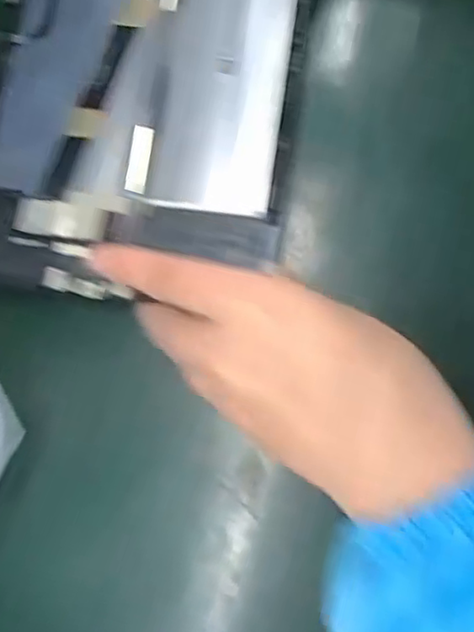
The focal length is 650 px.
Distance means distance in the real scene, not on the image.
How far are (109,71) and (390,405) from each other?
21.3 centimetres

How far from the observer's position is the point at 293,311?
0.744ft

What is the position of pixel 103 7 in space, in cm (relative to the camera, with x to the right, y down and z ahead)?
(-6.5, -15.3, 31.8)

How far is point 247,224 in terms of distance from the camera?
11.56 inches

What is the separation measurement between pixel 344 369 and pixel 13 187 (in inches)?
7.25

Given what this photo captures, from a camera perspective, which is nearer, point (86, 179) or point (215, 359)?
point (215, 359)

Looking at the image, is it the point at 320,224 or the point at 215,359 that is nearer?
the point at 215,359

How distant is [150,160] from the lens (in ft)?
0.99

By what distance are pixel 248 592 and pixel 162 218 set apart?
0.17m

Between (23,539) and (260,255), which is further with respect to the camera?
(23,539)

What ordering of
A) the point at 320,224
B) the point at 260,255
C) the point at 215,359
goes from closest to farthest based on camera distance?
1. the point at 215,359
2. the point at 260,255
3. the point at 320,224

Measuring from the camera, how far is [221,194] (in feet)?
0.98

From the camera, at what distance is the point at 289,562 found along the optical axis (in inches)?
11.56

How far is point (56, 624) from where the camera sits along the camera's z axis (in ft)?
1.02

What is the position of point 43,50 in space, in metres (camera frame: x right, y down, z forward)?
(-0.094, -0.131, 0.321)

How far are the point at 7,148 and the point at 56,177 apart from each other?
0.03 metres

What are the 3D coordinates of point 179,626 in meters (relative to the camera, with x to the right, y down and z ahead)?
(-0.023, 0.133, 0.299)

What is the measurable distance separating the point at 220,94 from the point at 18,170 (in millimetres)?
101

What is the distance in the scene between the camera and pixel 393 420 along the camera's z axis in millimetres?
213

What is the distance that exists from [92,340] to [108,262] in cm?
11.0

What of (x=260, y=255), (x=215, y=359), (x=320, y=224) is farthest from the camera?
(x=320, y=224)

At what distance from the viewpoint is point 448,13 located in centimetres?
33.7

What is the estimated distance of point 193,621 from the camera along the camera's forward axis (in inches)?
11.73
